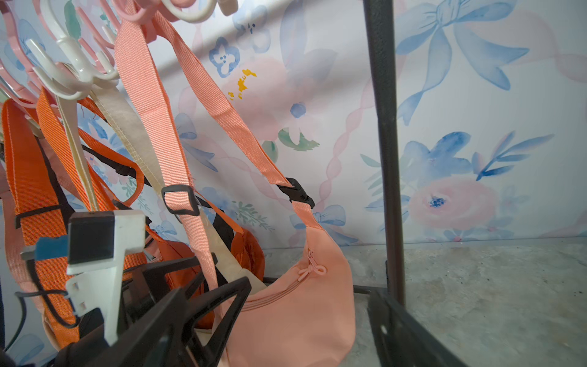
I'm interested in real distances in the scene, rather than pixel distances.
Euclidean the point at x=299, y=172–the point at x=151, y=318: 42cm.
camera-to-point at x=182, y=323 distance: 9cm.
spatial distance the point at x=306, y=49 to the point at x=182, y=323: 39cm.
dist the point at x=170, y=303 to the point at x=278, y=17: 40cm.
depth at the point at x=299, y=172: 47cm.
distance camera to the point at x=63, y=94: 18cm.
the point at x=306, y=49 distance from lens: 35cm.
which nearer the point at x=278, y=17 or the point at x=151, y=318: The point at x=151, y=318.
